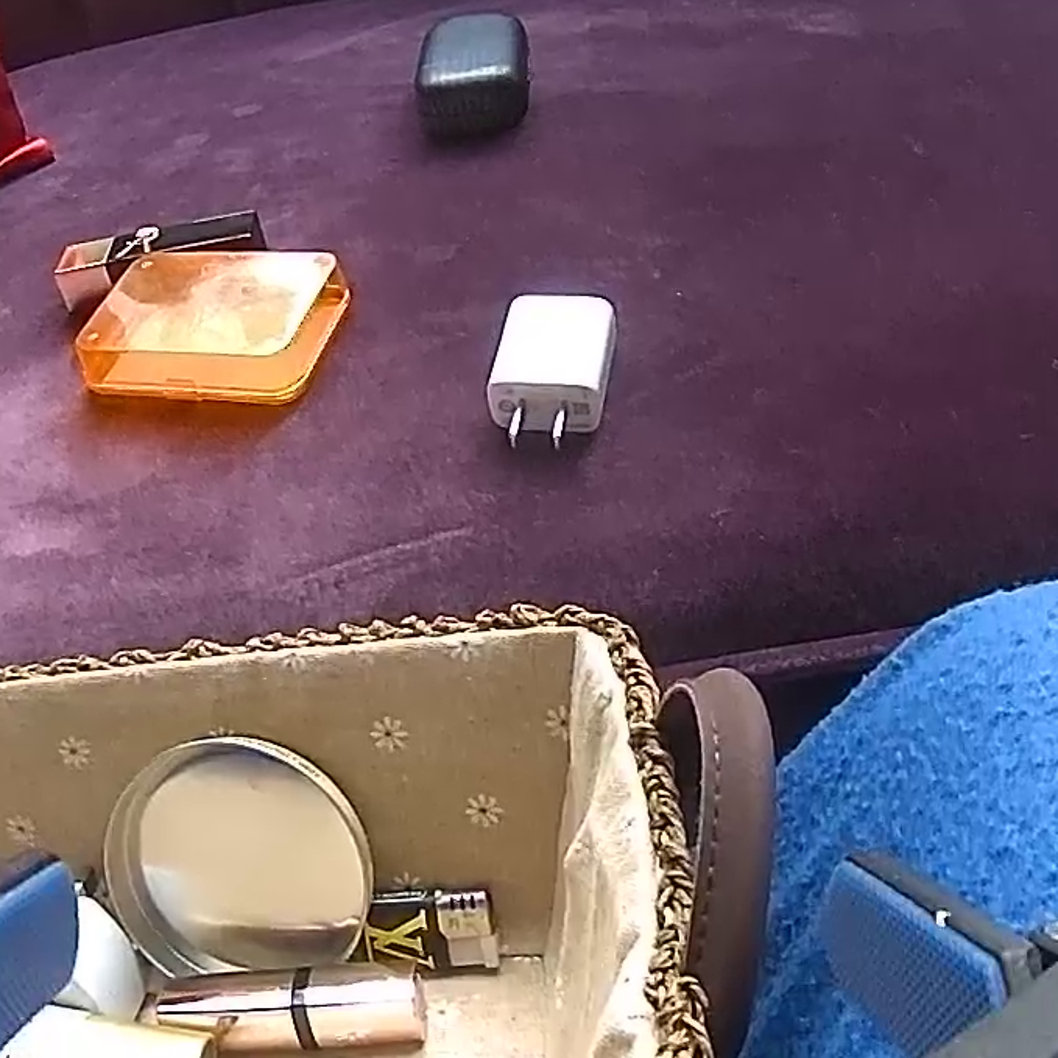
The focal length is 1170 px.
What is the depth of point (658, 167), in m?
0.418
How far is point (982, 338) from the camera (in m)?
0.335
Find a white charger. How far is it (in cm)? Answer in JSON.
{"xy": [555, 362], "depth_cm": 32.6}
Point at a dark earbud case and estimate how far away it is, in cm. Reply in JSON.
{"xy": [472, 74], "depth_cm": 44.0}
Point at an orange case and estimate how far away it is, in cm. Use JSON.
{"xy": [215, 323], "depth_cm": 35.9}
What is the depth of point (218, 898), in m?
0.300
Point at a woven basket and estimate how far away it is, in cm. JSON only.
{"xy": [648, 733], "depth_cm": 23.6}
